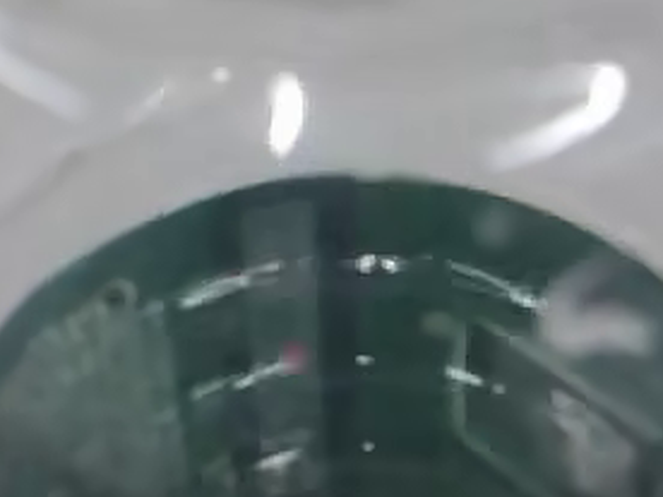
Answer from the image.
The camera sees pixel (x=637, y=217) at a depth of 0.26 m.
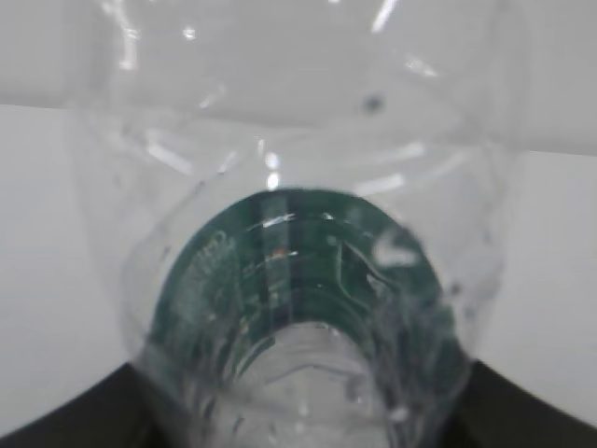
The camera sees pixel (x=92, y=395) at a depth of 0.07 m.
